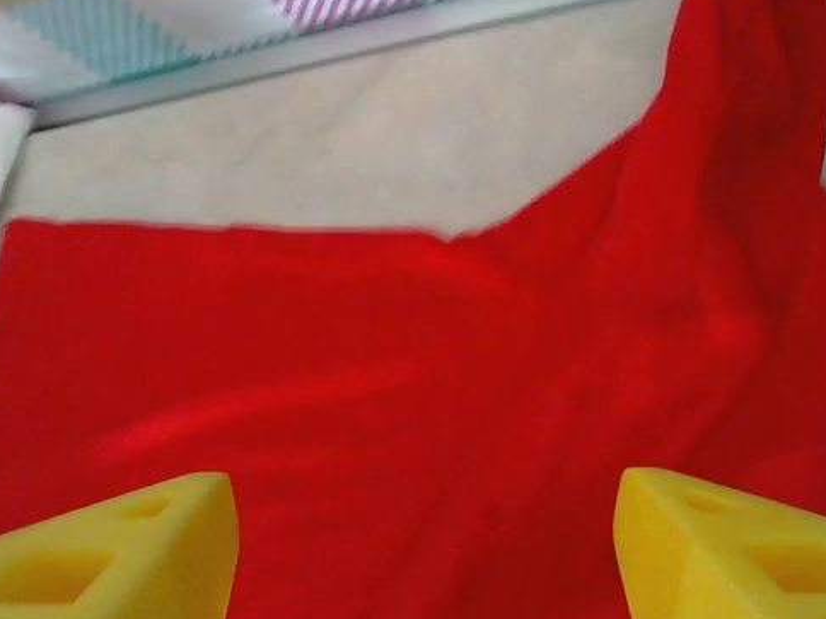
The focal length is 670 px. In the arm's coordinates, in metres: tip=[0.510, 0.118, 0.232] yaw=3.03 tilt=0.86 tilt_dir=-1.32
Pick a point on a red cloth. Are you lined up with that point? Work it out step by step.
Red cloth: pixel (388, 386)
Going straight down, the gripper lands at: (618, 489)
Gap right in the image: about -0.106 m
Gap up in the image: about 0.049 m
Image right, in the arm's axes = (cos(yaw), sin(yaw)) = (cos(3.03), sin(3.03)) = (-0.994, 0.111)
Image up, in the arm's axes = (-sin(yaw), cos(yaw)) = (-0.111, -0.994)
Move = gap right * image right + gap up * image up = -0.106 * (-0.994, 0.111) + 0.049 * (-0.111, -0.994) = (0.100, -0.060) m
Goal = tip + move = (0.510, 0.118) + (0.100, -0.060) = (0.610, 0.058) m
Length of the move = sqrt(0.100^2 + (-0.060)^2) = 0.117 m
Lined up (within 0.02 m)? 0.117 >= 0.02, so no
